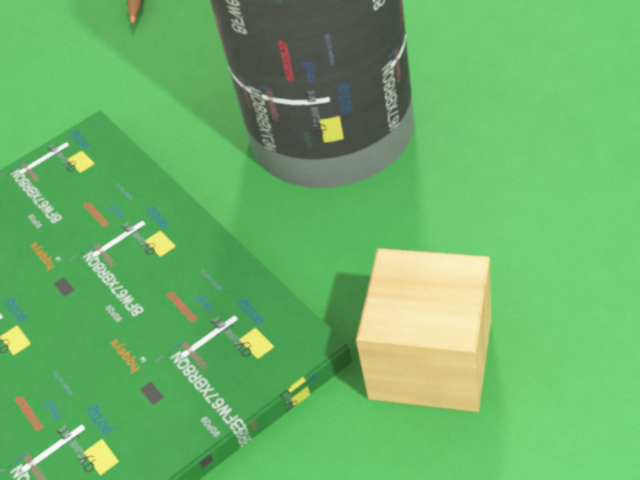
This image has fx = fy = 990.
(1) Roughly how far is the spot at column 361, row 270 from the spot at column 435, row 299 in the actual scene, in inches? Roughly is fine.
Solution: 2 inches
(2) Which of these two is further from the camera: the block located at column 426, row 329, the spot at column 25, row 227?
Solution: Probably the spot at column 25, row 227.
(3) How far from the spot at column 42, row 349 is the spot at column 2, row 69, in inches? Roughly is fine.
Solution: Just about 7 inches.
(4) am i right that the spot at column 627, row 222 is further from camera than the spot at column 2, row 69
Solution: No
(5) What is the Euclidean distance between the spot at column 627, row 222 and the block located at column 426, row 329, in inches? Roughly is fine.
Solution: I'd say 4 inches.
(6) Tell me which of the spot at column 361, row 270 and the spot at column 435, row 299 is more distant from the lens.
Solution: That would be the spot at column 361, row 270.
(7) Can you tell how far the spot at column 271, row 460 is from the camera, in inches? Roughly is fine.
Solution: 11 inches from the camera.
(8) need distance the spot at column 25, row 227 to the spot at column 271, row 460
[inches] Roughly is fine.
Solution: Estimated: 5 inches.
